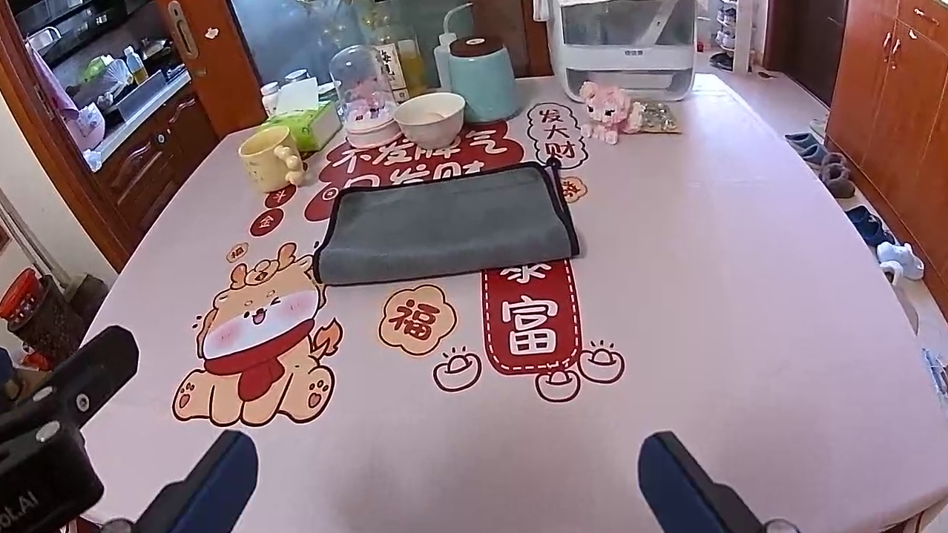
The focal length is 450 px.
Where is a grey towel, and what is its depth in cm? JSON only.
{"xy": [501, 218], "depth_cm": 52.5}
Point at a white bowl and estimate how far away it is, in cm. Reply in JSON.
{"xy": [431, 118], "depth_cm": 68.6}
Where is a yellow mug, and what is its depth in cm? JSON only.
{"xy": [270, 158], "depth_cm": 64.5}
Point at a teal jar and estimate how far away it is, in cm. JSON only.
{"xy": [481, 64], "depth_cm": 63.5}
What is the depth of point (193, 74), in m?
0.881
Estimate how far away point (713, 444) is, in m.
0.315
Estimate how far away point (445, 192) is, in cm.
59.0
